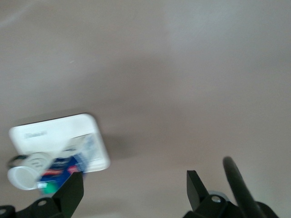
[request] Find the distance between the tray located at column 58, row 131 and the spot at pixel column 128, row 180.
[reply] I'd say 11.9 in.
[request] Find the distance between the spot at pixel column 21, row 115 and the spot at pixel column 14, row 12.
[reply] I'd say 12.5 in.
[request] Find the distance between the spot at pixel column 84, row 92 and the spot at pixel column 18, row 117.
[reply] I'd say 10.4 in.
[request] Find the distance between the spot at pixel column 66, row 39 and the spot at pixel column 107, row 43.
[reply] I'd say 4.5 in.
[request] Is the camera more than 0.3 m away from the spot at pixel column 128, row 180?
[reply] Yes.
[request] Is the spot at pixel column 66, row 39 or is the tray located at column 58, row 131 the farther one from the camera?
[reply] It's the tray located at column 58, row 131.
